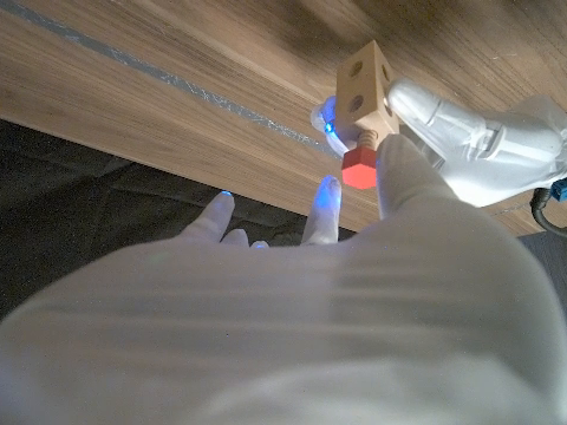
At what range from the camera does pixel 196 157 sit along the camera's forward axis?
0.524 meters

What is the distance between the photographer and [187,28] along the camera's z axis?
303 millimetres

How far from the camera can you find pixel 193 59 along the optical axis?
13.24 inches

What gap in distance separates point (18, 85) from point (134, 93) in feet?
0.536

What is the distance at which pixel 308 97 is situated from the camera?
0.373 meters

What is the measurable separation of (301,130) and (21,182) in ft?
1.577

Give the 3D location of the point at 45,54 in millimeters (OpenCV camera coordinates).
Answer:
(-299, -183, 346)

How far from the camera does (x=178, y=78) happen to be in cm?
36.2

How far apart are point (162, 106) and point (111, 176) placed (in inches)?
8.48

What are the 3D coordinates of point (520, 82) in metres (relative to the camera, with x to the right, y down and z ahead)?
(0.298, -0.151, 0.326)

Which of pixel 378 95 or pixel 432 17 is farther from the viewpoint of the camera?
pixel 432 17

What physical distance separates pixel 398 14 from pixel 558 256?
1941 mm

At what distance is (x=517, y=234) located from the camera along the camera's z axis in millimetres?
769

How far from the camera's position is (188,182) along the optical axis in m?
0.601

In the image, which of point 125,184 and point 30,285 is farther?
point 125,184

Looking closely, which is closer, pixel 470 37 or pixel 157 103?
pixel 470 37

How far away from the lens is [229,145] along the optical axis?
483mm
